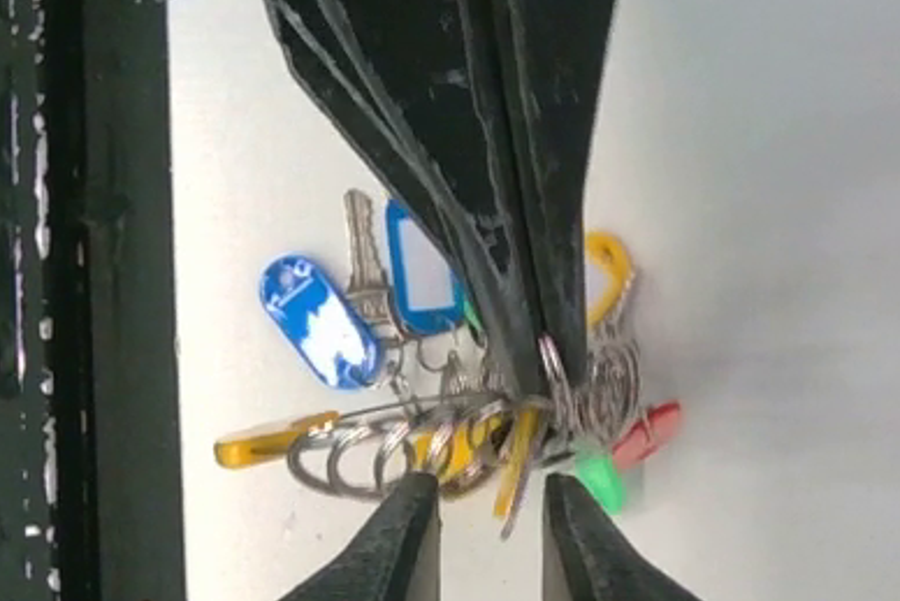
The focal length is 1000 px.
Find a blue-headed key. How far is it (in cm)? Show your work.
Location: (309, 312)
Edge pixels: (273, 262), (367, 386)
Size in the image = √((367 - 273)² + (386 - 262)²) = 156 px
Actual size ≈ 5.1 cm
Distance = focal length · actual size / size in the image = 1000 · 5.1 / 156 = 32.7 cm
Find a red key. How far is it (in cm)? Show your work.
Location: (659, 423)
Edge pixels: (617, 466), (679, 404)
Size in the image = √((679 - 617)² + (466 - 404)²) = 88 px
Actual size ≈ 2.9 cm
Distance = focal length · actual size / size in the image = 1000 · 2.9 / 88 = 33.0 cm
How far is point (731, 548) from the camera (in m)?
0.32
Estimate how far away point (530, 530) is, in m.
0.32
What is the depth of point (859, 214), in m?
0.33
